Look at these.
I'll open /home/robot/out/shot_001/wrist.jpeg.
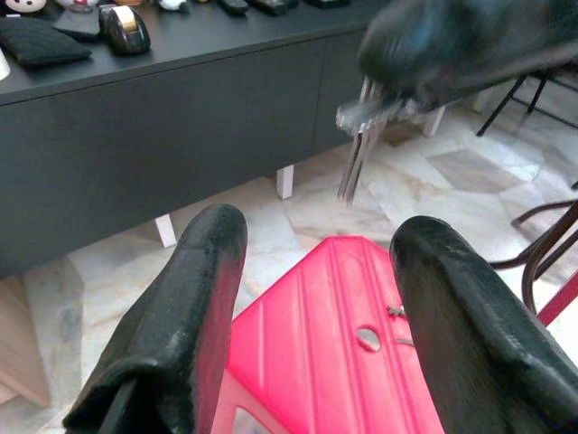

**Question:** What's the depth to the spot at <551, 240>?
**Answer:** 77.1 centimeters

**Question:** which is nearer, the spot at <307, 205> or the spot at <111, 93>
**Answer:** the spot at <111, 93>

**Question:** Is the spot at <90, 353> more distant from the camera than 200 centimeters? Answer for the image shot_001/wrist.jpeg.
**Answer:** nope

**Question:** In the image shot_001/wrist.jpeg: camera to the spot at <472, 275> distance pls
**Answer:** 6.9 centimeters

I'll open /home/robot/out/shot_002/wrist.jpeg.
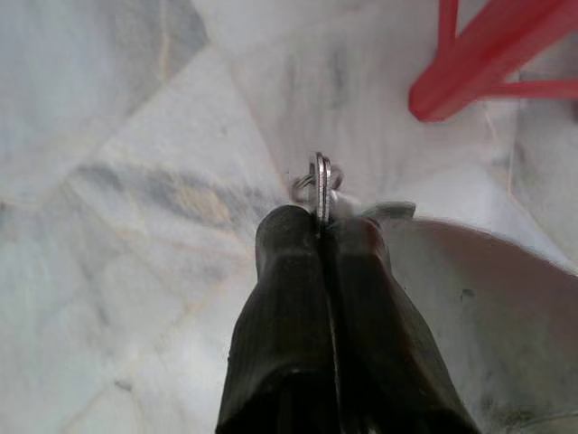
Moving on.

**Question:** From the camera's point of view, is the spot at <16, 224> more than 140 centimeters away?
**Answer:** nope

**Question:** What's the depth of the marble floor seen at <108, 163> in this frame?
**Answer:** 65.0 centimeters

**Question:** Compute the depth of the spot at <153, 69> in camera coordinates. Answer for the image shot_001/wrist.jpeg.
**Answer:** 62.6 centimeters

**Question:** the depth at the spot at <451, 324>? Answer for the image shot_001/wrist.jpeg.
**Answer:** 6.8 centimeters

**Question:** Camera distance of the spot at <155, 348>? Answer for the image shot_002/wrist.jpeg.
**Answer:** 64.6 centimeters

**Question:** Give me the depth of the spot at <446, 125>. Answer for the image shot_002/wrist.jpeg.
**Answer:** 62.5 centimeters

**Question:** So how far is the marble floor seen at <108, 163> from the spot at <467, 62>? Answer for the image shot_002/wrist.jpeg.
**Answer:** 58.2 centimeters

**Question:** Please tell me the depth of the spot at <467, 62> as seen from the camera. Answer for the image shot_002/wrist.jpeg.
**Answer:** 43.6 centimeters

